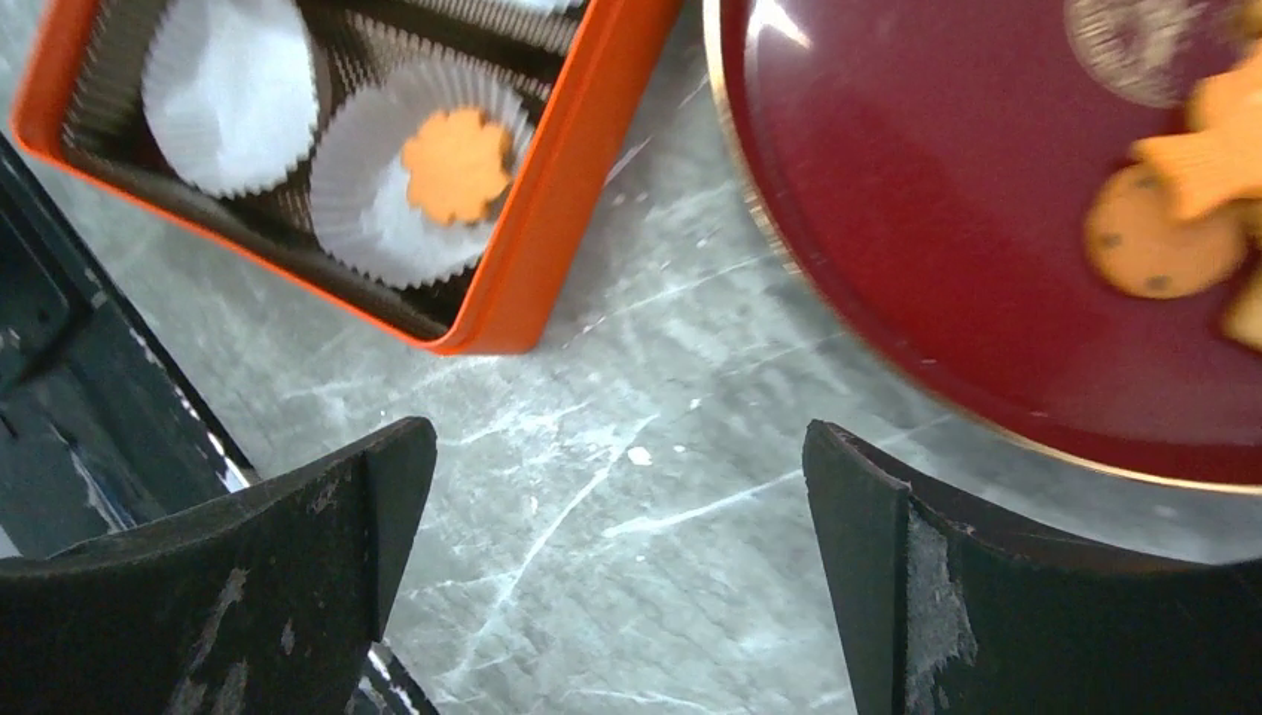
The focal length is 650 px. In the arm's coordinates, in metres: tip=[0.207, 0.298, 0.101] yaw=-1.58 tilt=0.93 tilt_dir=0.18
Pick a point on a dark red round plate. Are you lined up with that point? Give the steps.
Dark red round plate: at (935, 119)
Spot straight below the gripper: (688, 415)
Offset right in the picture ~ 0.086 m
Offset up in the picture ~ 0.101 m
Picture right, in the arm's axes = (cos(yaw), sin(yaw)) = (cos(-1.58), sin(-1.58)) = (-0.009, -1.000)
Picture up, in the arm's axes = (-sin(yaw), cos(yaw)) = (1.000, -0.009)
Move = offset right * picture right + offset up * picture up = 0.086 * (-0.009, -1.000) + 0.101 * (1.000, -0.009) = (0.100, -0.087) m
Target = tip + move = (0.207, 0.298) + (0.100, -0.087) = (0.307, 0.211) m
Length of the move = sqrt(0.100**2 + (-0.087)**2) = 0.133 m
Lined up (within 0.02 m)? 0.133 >= 0.02, so no
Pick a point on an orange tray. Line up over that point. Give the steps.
Orange tray: at (518, 276)
Spot straight below the gripper: (688, 415)
Offset right in the picture ~ -0.048 m
Offset up in the picture ~ 0.047 m
Picture right, in the arm's axes = (cos(yaw), sin(yaw)) = (cos(-1.58), sin(-1.58)) = (-0.009, -1.000)
Picture up, in the arm's axes = (-sin(yaw), cos(yaw)) = (1.000, -0.009)
Move = offset right * picture right + offset up * picture up = -0.048 * (-0.009, -1.000) + 0.047 * (1.000, -0.009) = (0.047, 0.048) m
Target = tip + move = (0.207, 0.298) + (0.047, 0.048) = (0.254, 0.346) m
Length of the move = sqrt(0.047**2 + 0.048**2) = 0.067 m
Lined up before the move (within 0.02 m)? 0.067 >= 0.02, so no
